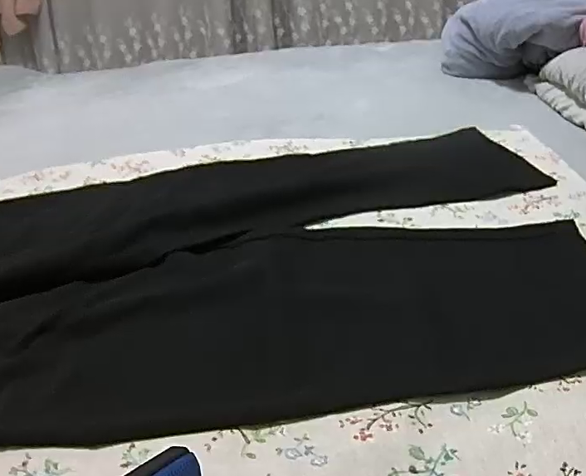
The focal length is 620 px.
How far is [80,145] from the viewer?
3.215 feet

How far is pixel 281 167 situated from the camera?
72.3 cm

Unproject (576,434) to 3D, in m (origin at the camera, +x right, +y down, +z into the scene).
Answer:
(0.162, 0.113, 0.321)

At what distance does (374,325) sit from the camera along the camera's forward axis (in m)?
0.443

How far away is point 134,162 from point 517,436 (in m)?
0.662

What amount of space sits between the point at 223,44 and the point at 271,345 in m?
2.163

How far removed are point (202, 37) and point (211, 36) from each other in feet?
0.117

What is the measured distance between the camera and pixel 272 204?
0.643 metres

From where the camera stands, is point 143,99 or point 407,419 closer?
point 407,419

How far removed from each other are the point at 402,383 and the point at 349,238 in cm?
20.4

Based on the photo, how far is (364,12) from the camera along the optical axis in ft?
7.779

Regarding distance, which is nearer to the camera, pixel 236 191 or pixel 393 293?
pixel 393 293

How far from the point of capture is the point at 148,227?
0.596 meters

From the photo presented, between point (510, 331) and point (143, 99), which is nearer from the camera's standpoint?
point (510, 331)

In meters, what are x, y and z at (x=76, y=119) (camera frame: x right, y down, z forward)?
(-0.420, -0.232, 1.138)

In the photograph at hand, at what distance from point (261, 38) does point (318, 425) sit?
7.180ft

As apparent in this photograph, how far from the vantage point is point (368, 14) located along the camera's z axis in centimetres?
237.3

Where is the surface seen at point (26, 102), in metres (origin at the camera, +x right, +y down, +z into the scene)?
(-0.644, -0.330, 1.374)

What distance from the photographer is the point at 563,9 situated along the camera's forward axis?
938mm

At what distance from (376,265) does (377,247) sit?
0.032 meters

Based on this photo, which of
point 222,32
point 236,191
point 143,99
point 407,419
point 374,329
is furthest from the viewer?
point 222,32

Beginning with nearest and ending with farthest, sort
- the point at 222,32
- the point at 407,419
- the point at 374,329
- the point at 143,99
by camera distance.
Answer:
1. the point at 407,419
2. the point at 374,329
3. the point at 143,99
4. the point at 222,32

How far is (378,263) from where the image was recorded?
524mm
